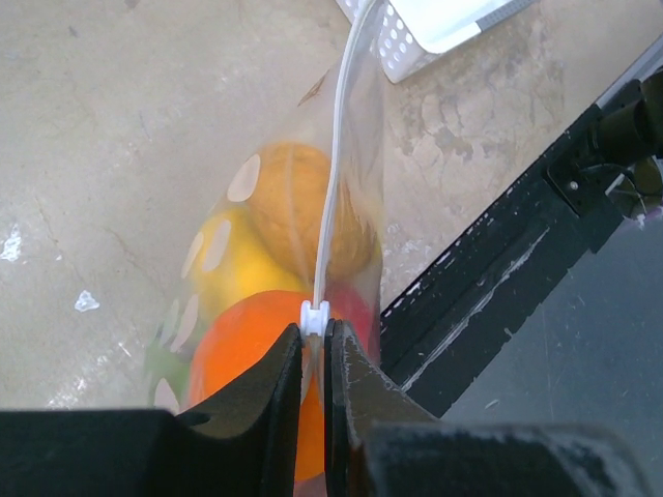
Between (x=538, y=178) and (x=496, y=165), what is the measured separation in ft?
0.173

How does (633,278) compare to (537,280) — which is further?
(633,278)

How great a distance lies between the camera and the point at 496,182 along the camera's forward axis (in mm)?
481

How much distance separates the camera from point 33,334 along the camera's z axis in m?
0.355

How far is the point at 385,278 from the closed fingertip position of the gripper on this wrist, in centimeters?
29.1

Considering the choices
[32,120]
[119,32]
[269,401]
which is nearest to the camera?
[269,401]

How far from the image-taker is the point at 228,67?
42.1cm

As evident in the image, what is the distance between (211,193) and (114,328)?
14.0cm

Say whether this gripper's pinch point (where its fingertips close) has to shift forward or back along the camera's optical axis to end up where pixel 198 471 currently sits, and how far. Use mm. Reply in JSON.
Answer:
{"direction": "back", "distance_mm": 110}

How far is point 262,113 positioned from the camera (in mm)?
424

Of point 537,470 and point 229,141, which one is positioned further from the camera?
point 229,141

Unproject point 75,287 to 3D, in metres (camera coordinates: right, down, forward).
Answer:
(-0.208, 0.032, 0.366)

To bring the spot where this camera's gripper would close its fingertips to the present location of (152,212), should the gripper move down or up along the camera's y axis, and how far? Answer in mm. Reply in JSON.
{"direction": "up", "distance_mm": 56}

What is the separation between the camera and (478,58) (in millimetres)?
495

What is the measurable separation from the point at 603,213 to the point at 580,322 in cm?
13.1

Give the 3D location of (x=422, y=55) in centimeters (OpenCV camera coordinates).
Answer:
(8.1, -17.2, 39.4)

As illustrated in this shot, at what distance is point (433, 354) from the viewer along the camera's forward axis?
16.91 inches

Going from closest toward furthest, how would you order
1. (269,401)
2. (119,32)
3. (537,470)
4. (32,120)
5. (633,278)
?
(537,470) → (269,401) → (32,120) → (119,32) → (633,278)

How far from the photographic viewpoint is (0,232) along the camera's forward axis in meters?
0.358

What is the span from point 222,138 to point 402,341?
25.5 cm

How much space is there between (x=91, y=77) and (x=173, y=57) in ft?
0.234

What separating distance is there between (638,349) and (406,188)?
0.329m

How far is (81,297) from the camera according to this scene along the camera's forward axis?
36.6 centimetres

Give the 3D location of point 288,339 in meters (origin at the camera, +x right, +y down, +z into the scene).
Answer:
(-0.011, 0.024, 0.120)

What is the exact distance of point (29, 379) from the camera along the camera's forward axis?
0.350 metres

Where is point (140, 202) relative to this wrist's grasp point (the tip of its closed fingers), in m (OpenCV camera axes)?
(-0.161, -0.065, 0.239)

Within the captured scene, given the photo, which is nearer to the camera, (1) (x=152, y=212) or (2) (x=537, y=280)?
(1) (x=152, y=212)
